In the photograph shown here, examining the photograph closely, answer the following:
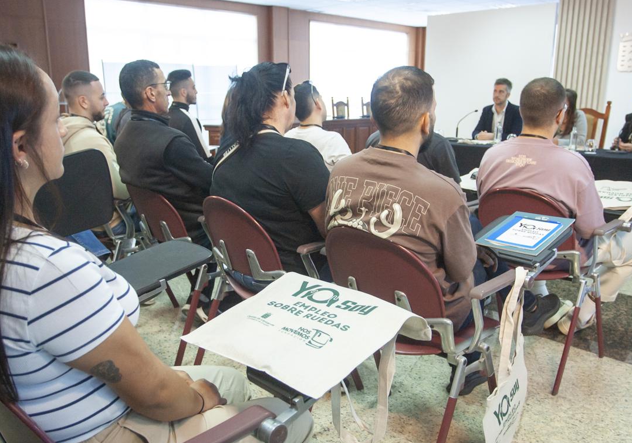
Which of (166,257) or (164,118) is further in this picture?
(164,118)

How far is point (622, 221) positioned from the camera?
1856 millimetres

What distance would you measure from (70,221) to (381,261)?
1152 millimetres

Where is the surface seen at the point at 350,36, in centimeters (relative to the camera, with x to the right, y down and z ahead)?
(80, -426, 1141)

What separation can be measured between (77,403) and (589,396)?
179 cm

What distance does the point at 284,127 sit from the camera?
1872mm

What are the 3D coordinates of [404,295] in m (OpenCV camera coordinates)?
(0.24, 0.20, 1.35)

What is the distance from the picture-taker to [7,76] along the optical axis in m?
0.69

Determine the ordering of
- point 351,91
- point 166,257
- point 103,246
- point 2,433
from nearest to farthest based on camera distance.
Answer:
point 2,433, point 166,257, point 103,246, point 351,91

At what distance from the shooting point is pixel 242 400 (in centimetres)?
117

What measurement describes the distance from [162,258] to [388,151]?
0.69 metres

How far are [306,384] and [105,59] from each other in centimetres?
819

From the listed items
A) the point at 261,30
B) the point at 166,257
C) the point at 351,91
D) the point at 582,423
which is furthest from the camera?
the point at 351,91

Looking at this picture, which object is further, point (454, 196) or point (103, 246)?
point (103, 246)

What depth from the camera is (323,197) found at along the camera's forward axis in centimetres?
169

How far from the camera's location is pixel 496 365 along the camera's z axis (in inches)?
78.6

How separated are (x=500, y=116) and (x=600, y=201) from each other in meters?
3.10

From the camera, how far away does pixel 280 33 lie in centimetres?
985

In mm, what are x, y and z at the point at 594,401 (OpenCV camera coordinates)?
(1028, 664, 1794)

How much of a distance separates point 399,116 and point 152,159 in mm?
1212

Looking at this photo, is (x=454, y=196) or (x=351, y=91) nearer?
(x=454, y=196)

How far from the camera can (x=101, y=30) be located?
25.2ft

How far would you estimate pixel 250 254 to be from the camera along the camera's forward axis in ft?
5.54
